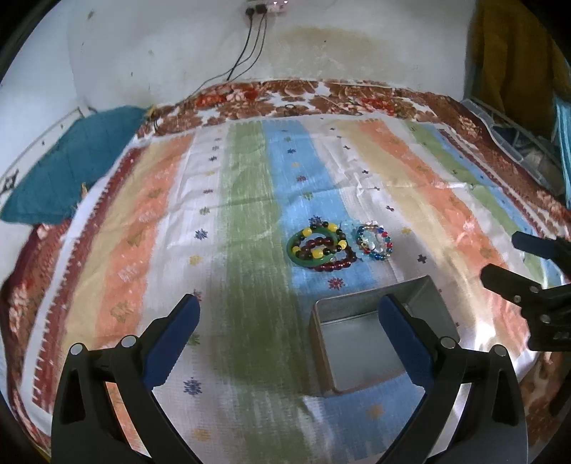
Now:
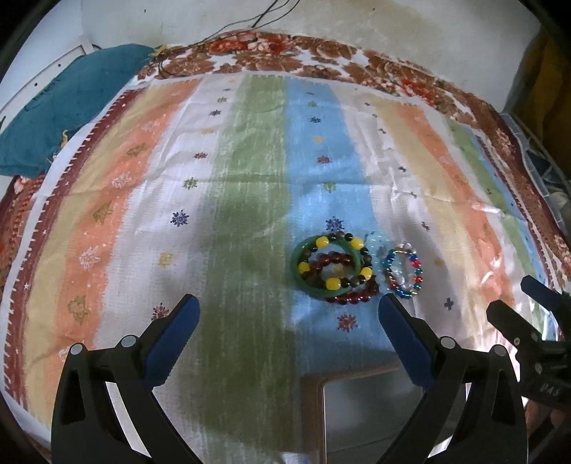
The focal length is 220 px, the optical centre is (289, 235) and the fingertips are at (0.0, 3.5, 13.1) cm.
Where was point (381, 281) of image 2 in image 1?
[356, 249]
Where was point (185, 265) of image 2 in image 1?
[210, 262]
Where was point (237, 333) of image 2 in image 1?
[254, 300]
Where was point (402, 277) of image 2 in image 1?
[372, 243]
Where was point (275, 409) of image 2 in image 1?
[291, 355]
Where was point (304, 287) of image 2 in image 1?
[298, 262]
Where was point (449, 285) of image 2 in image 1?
[419, 245]
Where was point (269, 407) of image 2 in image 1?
[285, 353]
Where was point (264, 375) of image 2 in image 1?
[278, 328]
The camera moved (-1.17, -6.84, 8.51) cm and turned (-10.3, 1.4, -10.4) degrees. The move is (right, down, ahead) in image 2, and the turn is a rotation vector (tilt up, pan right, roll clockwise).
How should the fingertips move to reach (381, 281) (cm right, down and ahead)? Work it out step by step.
In image 1: (356, 249)
Lens distortion: small
Without the rotation = (356, 249) rotated by (10.3, -1.4, 10.4) degrees = (350, 221)
Parallax in y = 221 - 281 = -60 px
Pixels from centre = 221 - 235 = -14 px
Depth = (focal length · move down - pixels from centre · move ahead) / parallax = (220 · (-6.84) - (-14) · 8.51) / (-60) = (-1504.8 - (-119.14)) / (-60) = -1385.66 / (-60) = 23.1 cm
Right of the camera ≈ 10.4 cm
Down from the camera ≈ 5.2 cm
From the fingertips = (right, down, depth) - fingertips = (10.4, 5.2, 23.1) - (0.0, 3.5, 13.1) = (10.4, 1.7, 10.0) cm
Between the fingers? no
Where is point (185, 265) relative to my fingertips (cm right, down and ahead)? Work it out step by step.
In image 1: (210, 262)
Lens distortion: small
Without the rotation = (210, 262) rotated by (10.3, -1.4, 10.4) degrees = (204, 207)
Parallax in y = 207 - 265 = -58 px
Pixels from centre = 207 - 235 = -28 px
Depth = (focal length · move down - pixels from centre · move ahead) / parallax = (220 · (-6.84) - (-28) · 8.51) / (-58) = (-1504.8 - (-238.28)) / (-58) = -1266.52 / (-58) = 21.8 cm
Right of the camera ≈ -11.3 cm
Down from the camera ≈ 3.1 cm
From the fingertips = (right, down, depth) - fingertips = (-11.3, 3.1, 21.8) - (0.0, 3.5, 13.1) = (-11.3, -0.4, 8.7) cm
Between the fingers? no
